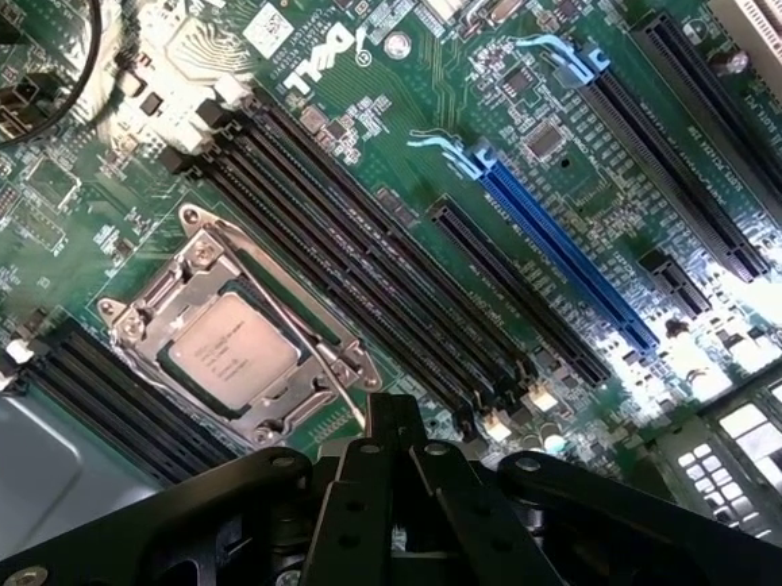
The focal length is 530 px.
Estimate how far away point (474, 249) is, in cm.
17.7
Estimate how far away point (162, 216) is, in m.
0.196
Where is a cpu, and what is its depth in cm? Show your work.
Pixel: (224, 350)
Edge pixels: (197, 320), (267, 390)
Size in the image = √((267 − 197)² + (390 − 320)²) = 99 px
True size ≈ 3.9 cm
Depth = focal length × true size / size in the image = 530 × 3.9 / 99 = 20.9 cm
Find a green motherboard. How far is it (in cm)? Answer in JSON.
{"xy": [363, 139], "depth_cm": 17.8}
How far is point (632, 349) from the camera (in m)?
0.197
